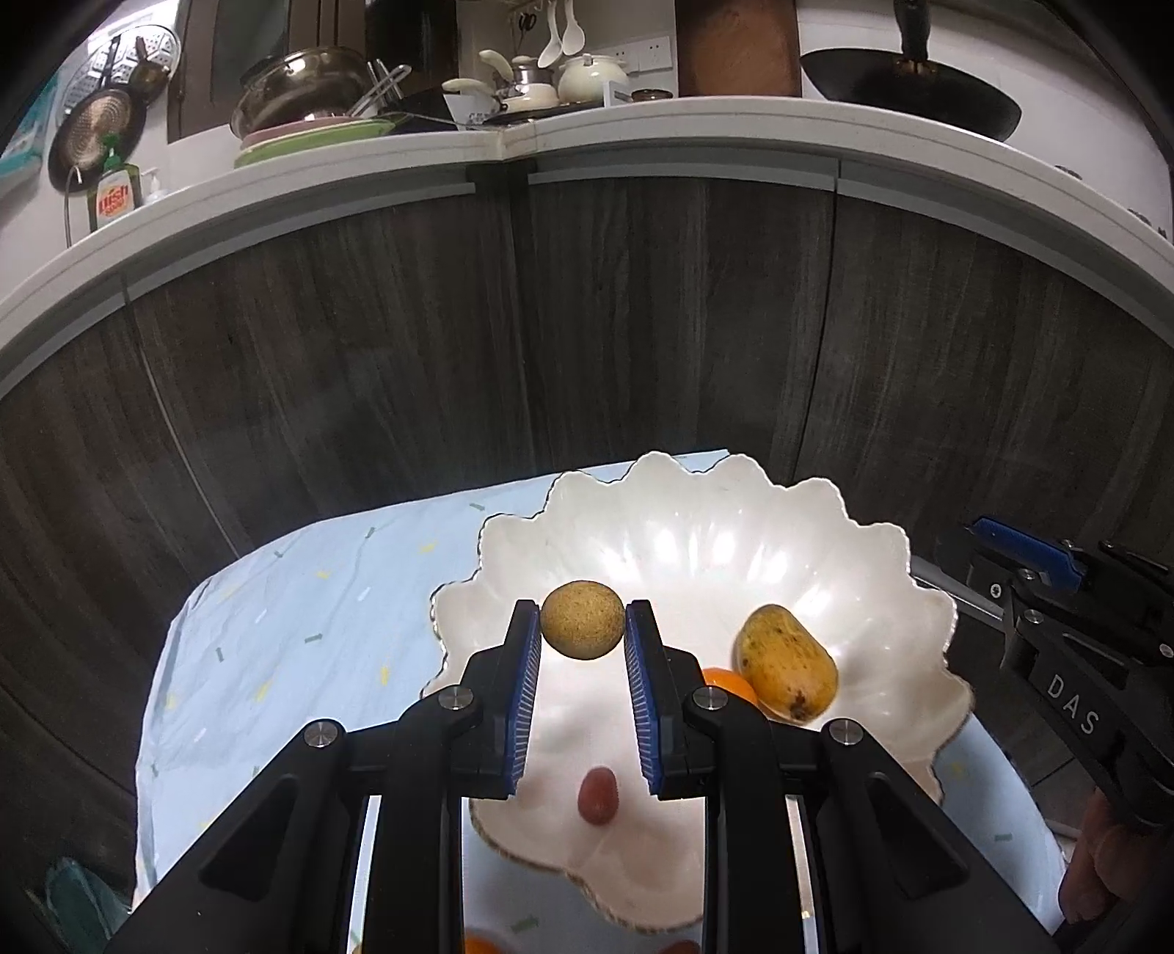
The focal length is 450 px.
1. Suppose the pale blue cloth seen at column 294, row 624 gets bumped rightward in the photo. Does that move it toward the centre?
yes
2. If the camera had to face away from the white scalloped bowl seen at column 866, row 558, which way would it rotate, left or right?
left
